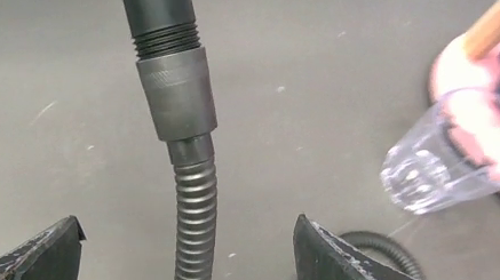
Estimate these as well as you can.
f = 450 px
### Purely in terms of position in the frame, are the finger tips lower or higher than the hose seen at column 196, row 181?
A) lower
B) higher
A

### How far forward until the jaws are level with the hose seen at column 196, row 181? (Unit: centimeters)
1.0 centimeters

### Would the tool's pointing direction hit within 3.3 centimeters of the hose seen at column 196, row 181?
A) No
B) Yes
B

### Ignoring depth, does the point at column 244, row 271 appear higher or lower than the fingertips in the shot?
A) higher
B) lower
B

